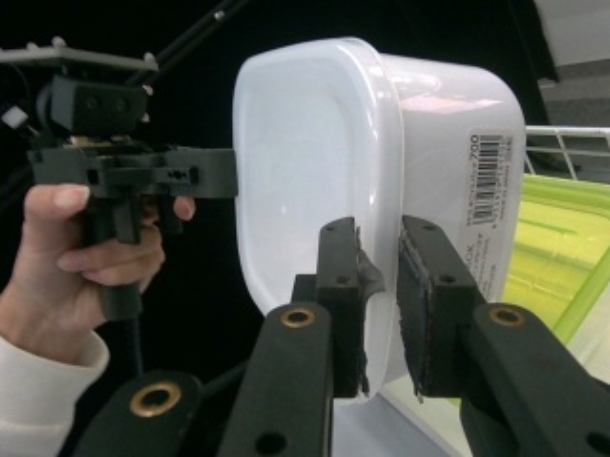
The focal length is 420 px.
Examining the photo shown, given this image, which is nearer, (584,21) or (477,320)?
(477,320)

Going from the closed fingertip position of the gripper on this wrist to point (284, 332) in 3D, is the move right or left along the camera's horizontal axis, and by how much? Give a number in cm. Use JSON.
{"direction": "left", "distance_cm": 2.2}

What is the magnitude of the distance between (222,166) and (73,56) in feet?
0.349

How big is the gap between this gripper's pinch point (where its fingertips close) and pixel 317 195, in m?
0.048

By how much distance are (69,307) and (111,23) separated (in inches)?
37.03

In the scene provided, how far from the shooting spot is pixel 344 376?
7.5cm

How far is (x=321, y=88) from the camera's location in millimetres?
131

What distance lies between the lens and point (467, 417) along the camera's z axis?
0.237 feet

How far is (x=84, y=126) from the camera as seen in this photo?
0.244 meters

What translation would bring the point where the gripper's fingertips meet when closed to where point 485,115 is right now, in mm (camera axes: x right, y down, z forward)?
(37, -42, 13)

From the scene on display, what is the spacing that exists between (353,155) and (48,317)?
25.1 centimetres

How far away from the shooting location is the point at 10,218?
0.999 meters

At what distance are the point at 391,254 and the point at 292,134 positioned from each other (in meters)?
0.081

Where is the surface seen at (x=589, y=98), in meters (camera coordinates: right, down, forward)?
(1.051, -0.483, 1.429)

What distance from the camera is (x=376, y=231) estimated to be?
10.2 cm

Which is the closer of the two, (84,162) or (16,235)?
(84,162)

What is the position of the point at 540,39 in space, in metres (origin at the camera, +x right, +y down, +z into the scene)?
(0.916, -0.740, 1.525)

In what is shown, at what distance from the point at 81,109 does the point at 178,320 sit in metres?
1.056

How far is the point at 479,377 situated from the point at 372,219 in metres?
0.046

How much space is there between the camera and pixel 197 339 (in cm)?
125.8

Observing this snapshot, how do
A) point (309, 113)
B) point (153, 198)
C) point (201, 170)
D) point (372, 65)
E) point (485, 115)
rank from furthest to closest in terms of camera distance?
point (153, 198), point (201, 170), point (309, 113), point (485, 115), point (372, 65)

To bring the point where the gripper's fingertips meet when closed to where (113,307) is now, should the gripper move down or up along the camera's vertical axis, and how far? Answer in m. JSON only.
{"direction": "down", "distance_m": 0.043}

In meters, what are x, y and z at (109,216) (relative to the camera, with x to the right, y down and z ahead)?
(-0.112, -0.007, 0.249)

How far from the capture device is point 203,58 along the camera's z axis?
109.9cm

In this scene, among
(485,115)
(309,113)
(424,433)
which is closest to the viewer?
(485,115)

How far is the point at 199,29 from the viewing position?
3.506 ft
